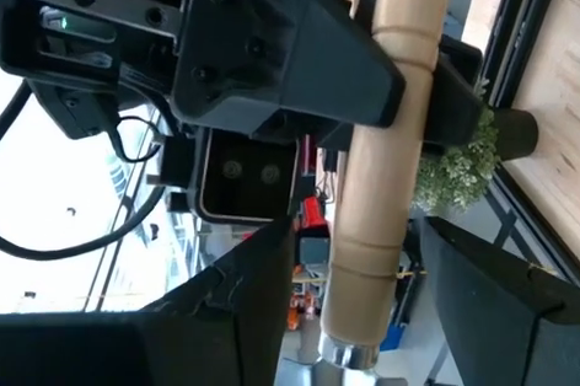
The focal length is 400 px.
distance camera the bushy green plant
Use a full sentence.
The bushy green plant has a depth from the camera of 45.9 centimeters.

For alignment with the bushy green plant, what lateral step should the arm take? Use a full sentence.
The side offset from the fingertips to the bushy green plant works out to 14.2 centimeters to the right.

